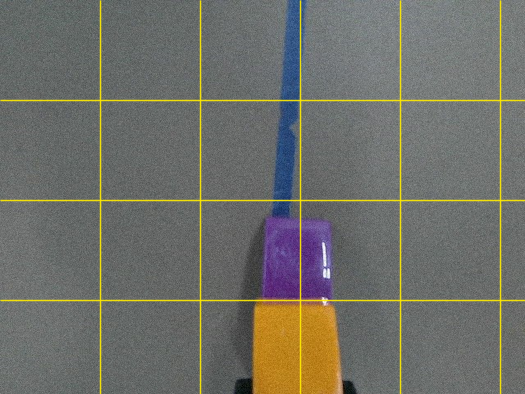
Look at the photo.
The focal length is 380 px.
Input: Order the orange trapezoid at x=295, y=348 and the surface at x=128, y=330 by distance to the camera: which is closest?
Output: The orange trapezoid at x=295, y=348
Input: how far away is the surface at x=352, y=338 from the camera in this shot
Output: 199 millimetres
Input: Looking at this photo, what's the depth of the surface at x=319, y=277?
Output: 178 millimetres
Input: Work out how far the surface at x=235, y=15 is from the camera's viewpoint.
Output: 197 millimetres
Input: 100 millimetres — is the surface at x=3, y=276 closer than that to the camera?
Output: No
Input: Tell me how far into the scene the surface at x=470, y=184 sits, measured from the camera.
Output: 198 millimetres
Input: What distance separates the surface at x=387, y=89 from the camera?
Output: 198 millimetres
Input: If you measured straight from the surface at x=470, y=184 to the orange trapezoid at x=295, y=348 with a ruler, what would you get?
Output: 127 millimetres
